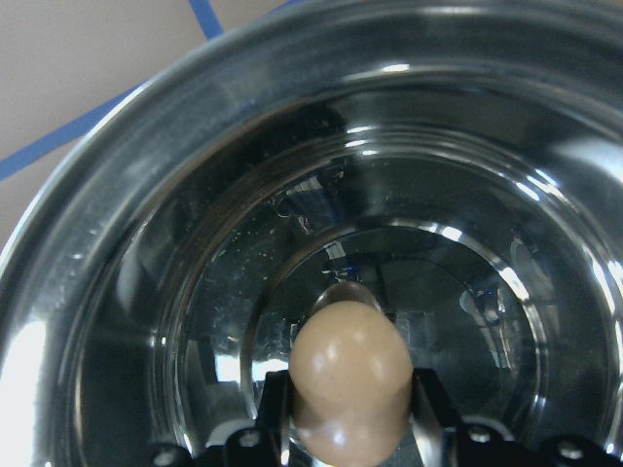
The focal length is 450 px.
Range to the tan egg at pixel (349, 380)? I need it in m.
Roughly 0.133 metres.
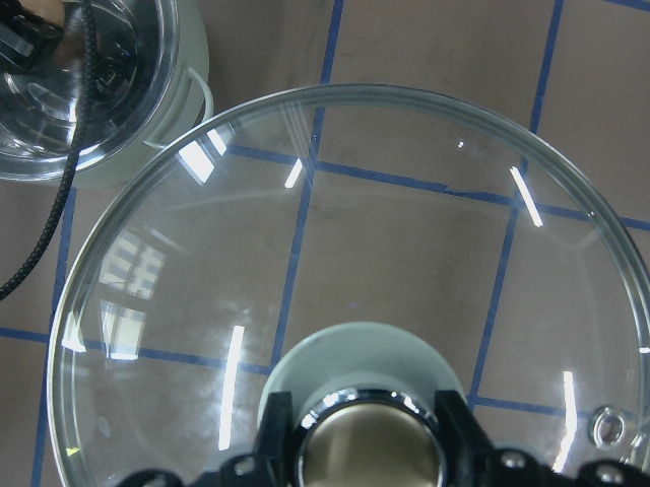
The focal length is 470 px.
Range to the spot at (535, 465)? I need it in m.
Roughly 0.108 metres.
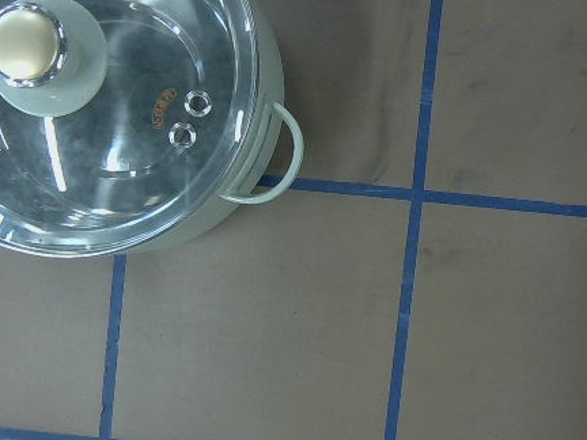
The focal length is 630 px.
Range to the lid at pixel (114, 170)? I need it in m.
Roughly 0.448 metres.
